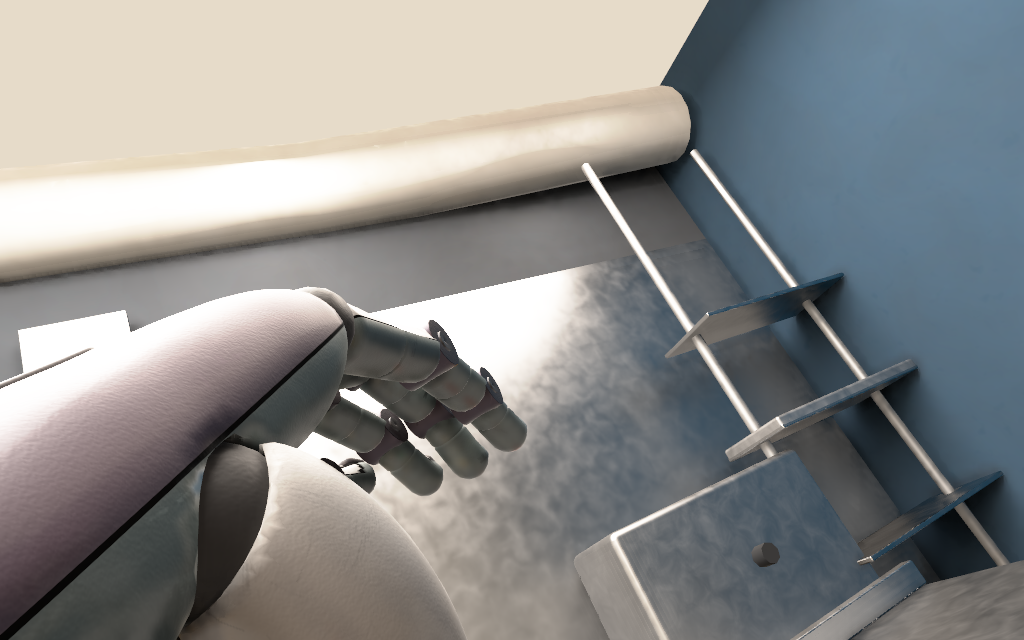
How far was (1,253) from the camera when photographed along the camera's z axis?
1.710 m

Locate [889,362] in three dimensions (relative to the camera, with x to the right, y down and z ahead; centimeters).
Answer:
(134.0, 15.1, 224.4)

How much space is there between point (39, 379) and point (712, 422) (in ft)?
7.659

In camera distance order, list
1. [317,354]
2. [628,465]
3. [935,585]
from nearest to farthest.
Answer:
[317,354] < [935,585] < [628,465]

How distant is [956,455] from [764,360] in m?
0.686

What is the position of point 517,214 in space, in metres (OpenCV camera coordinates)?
(0.022, -0.421, 2.525)

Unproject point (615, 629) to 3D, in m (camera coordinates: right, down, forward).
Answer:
(0.266, 0.796, 1.626)

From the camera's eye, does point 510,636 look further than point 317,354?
Yes

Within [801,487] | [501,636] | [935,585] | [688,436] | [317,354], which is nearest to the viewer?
[317,354]

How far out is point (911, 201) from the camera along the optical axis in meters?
2.061

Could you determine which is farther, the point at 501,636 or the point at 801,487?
the point at 801,487

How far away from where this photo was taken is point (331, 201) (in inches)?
83.35

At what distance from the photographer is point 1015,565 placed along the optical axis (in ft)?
3.634

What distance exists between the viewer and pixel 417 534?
173.8 centimetres

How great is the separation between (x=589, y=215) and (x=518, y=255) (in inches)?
16.91

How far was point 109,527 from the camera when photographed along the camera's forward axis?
61 mm

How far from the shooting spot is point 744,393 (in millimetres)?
2368

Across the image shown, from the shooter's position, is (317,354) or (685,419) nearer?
(317,354)

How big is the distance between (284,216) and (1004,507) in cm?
249.9

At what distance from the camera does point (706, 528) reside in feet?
5.371

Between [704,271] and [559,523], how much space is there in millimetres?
1318

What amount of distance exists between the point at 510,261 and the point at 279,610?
7.606ft

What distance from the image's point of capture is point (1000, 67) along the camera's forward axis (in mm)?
1777
